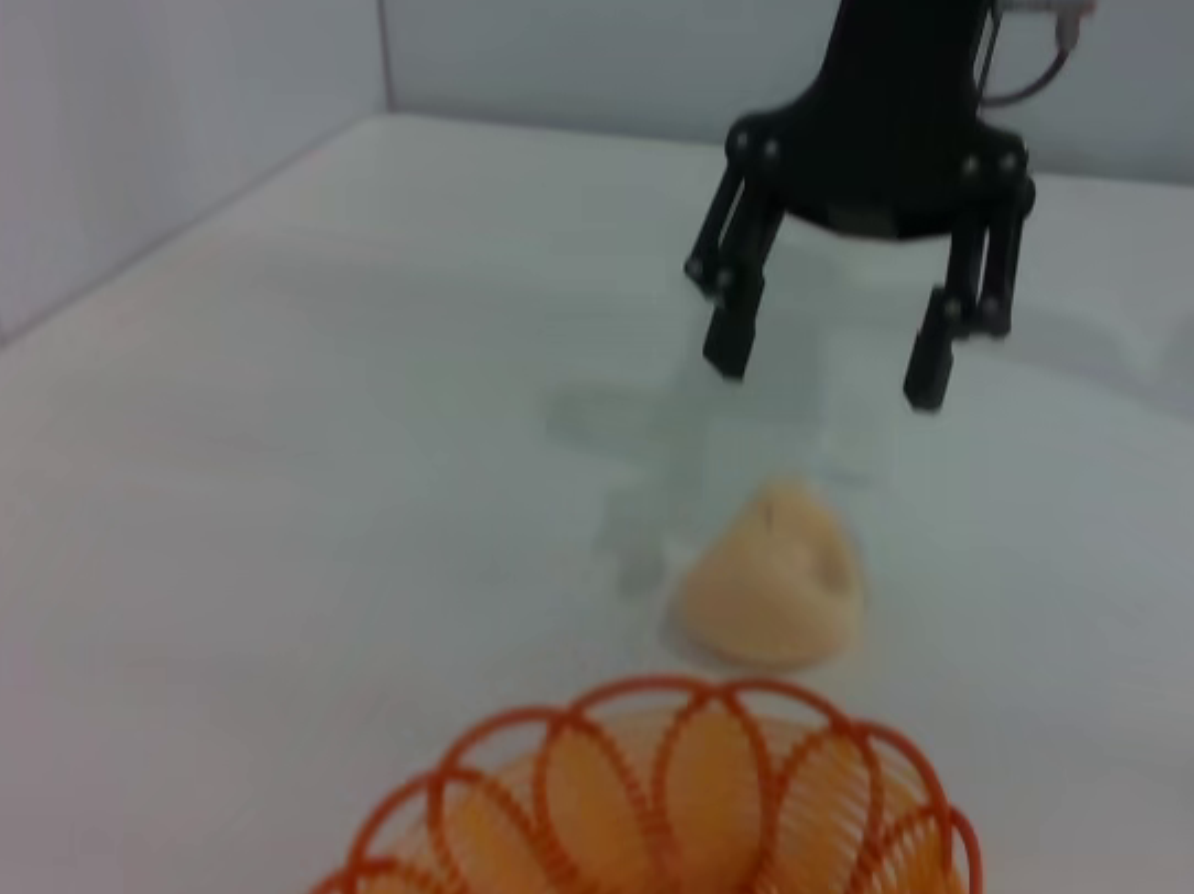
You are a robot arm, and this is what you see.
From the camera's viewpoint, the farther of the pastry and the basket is the pastry.
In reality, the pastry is 0.053 m wide.
